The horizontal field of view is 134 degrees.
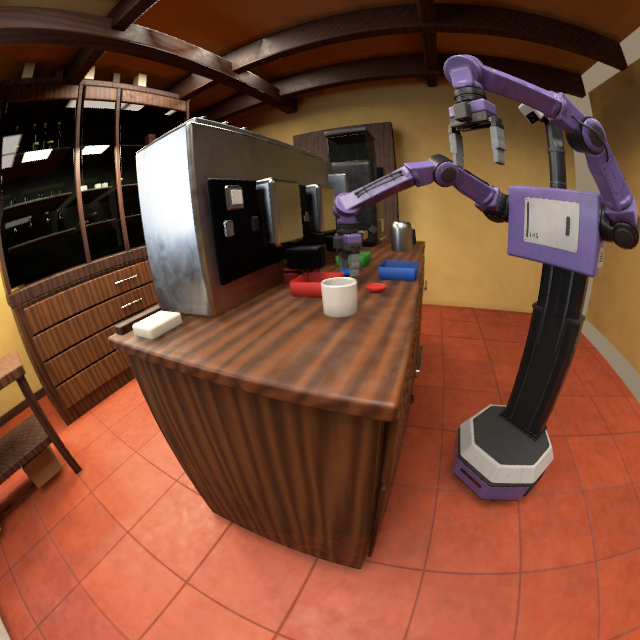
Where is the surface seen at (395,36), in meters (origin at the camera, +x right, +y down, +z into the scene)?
(0.710, -2.666, 1.498)

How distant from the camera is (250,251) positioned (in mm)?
757

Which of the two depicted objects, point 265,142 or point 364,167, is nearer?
point 265,142

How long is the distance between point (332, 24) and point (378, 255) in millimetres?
2034

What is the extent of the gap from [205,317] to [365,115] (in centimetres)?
323.3

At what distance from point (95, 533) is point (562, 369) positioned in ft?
7.404

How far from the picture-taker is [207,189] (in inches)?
22.64

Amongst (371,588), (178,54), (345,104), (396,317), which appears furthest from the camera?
(345,104)

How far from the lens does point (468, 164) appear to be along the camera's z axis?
243.0cm

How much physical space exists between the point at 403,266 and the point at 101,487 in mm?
1952

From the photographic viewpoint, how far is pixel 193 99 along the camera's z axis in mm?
2469

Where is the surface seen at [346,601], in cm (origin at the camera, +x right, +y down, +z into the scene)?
(9.5, 101.4, 60.5)

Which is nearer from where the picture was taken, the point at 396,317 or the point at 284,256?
the point at 396,317

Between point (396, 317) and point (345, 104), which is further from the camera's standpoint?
point (345, 104)

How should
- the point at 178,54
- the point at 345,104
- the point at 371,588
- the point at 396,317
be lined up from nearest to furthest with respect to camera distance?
1. the point at 396,317
2. the point at 371,588
3. the point at 178,54
4. the point at 345,104

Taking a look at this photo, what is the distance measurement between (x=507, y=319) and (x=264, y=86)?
148.38 inches

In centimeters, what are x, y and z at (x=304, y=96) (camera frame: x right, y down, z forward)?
(-20.3, -292.4, 273.7)

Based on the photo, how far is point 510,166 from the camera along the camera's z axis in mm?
2226

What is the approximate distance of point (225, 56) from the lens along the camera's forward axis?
162.3 cm

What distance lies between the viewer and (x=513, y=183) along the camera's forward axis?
229.2 centimetres

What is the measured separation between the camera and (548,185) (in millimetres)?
2100

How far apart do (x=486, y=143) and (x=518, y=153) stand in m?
0.405

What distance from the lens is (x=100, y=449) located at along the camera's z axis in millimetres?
1269
